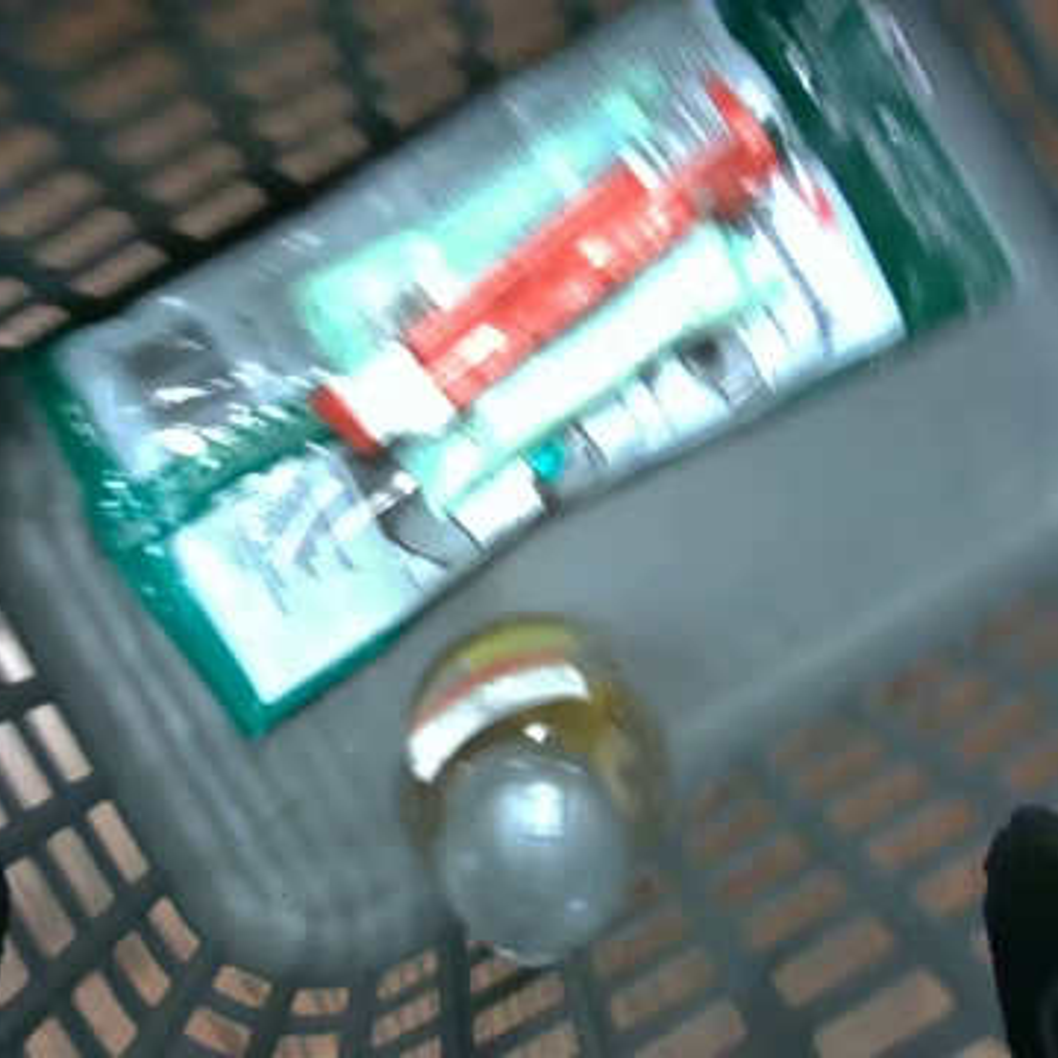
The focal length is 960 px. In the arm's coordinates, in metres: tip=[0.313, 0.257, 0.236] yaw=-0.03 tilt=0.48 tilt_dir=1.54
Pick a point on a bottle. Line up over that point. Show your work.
Bottle: at (536, 768)
Where the gripper would land: (489, 725)
Offset right in the image ≈ 0.008 m
Offset up in the image ≈ -0.003 m
Image right, in the arm's axes = (cos(yaw), sin(yaw)) = (cos(-0.03), sin(-0.03)) = (1.000, -0.030)
Image up, in the arm's axes = (-sin(yaw), cos(yaw)) = (0.030, 1.000)
Move = offset right · image right + offset up · image up = 0.008 · (1.000, -0.030) + (-0.003) · (0.030, 1.000) = (0.008, -0.003) m
Goal = tip + move = (0.313, 0.257) + (0.008, -0.003) = (0.321, 0.254) m
Length of the move = √(0.008² + (-0.003)²) = 0.009 m
Lined up to begin with (within 0.02 m)? 0.009 < 0.02, so yes
